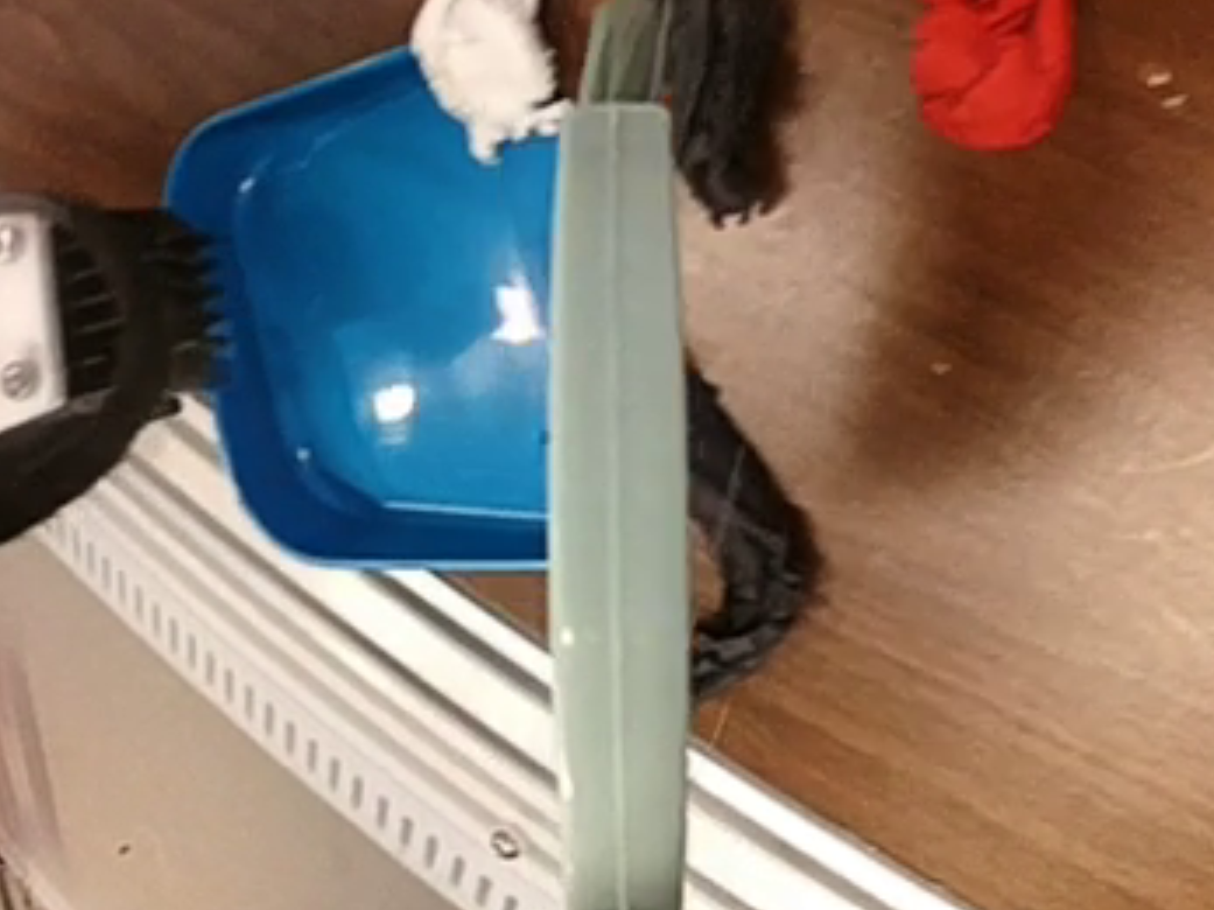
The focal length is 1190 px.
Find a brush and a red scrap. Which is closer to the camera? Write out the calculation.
Brush: at (617, 551), depth: about 8.5 cm
Red scrap: at (981, 8), depth: about 18.2 cm
Depths: 8.5 < 18.2
Closer: brush
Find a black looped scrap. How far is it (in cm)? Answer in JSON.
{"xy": [760, 551], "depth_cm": 24.9}
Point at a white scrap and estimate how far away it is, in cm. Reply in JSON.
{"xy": [491, 43], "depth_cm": 24.4}
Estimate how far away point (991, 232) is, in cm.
20.6
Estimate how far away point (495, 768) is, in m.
0.34
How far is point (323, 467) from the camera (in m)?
0.31
